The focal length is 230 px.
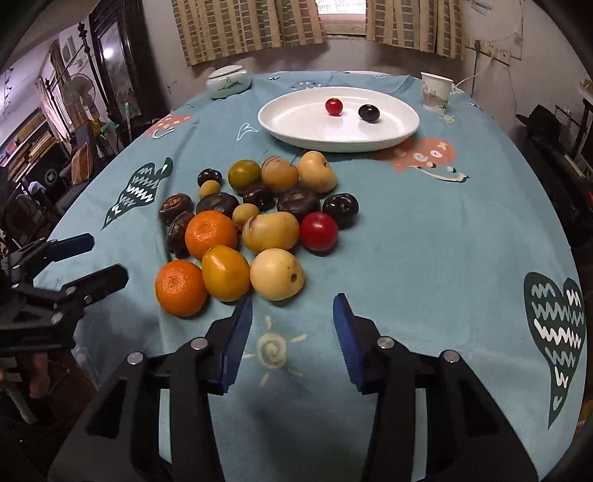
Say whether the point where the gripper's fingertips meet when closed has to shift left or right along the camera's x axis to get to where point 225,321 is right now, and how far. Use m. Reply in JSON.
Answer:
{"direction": "left", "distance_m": 0.031}

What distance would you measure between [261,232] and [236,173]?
10.4cm

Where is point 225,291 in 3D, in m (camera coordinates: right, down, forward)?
(-0.048, 0.035, 0.153)

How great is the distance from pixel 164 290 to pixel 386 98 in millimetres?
447

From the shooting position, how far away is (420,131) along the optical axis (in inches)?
11.78

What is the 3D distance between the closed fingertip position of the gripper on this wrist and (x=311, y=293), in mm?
40

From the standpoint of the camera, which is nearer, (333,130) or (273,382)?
(273,382)

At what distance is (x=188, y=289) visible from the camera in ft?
0.504

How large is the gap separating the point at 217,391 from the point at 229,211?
17.4cm

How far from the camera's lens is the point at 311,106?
1.226 ft

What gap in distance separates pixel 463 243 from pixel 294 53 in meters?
1.262

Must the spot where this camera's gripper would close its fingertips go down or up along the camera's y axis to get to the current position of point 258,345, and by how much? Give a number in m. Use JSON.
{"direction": "down", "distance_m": 0.035}

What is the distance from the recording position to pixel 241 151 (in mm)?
312

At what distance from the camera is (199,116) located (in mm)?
448

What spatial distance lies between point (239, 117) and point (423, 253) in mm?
414

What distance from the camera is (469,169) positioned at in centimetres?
22.8

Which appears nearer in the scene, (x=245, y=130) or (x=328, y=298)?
(x=328, y=298)

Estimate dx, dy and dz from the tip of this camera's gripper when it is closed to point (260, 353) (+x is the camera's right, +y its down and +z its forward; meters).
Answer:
(-0.023, 0.040, 0.012)

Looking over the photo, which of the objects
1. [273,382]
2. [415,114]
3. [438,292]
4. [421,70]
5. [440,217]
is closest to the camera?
[273,382]

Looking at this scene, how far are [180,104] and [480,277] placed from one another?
1895mm

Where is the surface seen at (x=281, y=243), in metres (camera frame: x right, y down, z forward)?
(-0.008, 0.001, 0.168)

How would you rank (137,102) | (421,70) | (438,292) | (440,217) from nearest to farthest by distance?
(438,292) < (440,217) < (421,70) < (137,102)

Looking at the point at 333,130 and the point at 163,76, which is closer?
the point at 333,130

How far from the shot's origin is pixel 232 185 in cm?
24.2

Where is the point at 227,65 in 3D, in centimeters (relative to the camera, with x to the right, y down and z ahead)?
(-40.1, -107.9, 103.8)

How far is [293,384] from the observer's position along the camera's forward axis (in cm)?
12.6

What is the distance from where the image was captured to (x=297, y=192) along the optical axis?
21.3 cm
